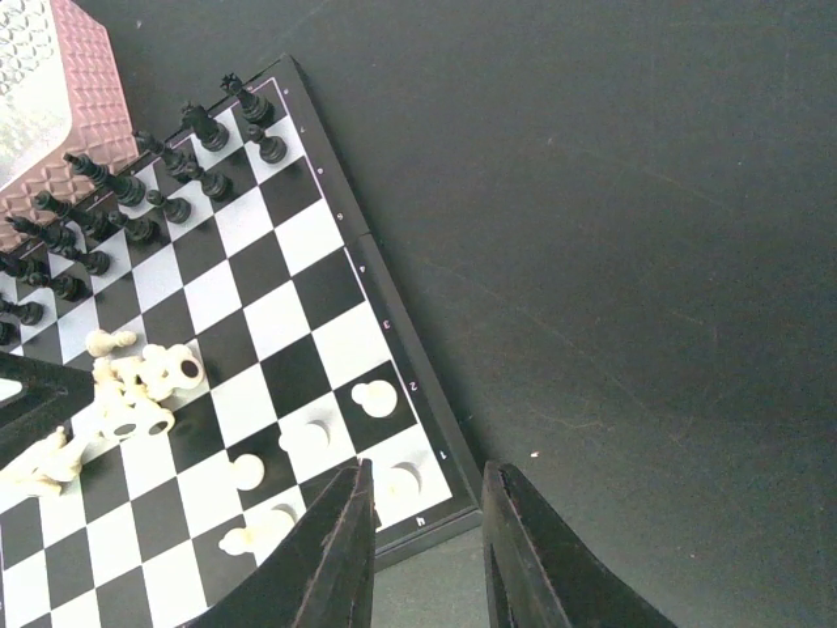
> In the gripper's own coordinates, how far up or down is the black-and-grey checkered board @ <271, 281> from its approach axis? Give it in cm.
down by 2.8cm
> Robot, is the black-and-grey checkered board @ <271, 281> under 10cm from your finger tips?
no
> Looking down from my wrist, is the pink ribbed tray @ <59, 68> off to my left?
yes
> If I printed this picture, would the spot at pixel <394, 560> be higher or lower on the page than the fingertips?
lower
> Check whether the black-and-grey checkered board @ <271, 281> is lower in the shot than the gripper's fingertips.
no
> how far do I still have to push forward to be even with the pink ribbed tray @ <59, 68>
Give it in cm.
around 28.5cm
